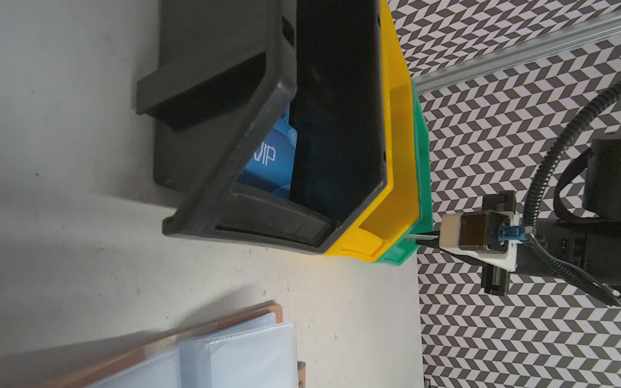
[request] Tell me which of the point at (361, 254) and the point at (147, 112) is more distant from the lens.
[reply] the point at (361, 254)
[request] Which is more close to camera, the point at (59, 329) or the point at (467, 276)?
[reply] the point at (59, 329)
[request] Would you say the point at (134, 35) lies more than 0.32 m from where the camera is?
[reply] no
[request] What's the camera's distance to the point at (81, 165)? [m]
[reply] ~0.107 m
[request] Work out how far the point at (35, 255) is from the camera's viewpoint. [m]
[reply] ~0.090 m
[request] Estimate the distance that separates the point at (81, 165) and the point at (35, 255). [m]
[reply] ~0.033 m
[request] What's the distance between the point at (147, 112) and the point at (59, 329)? [m]
[reply] ~0.085 m
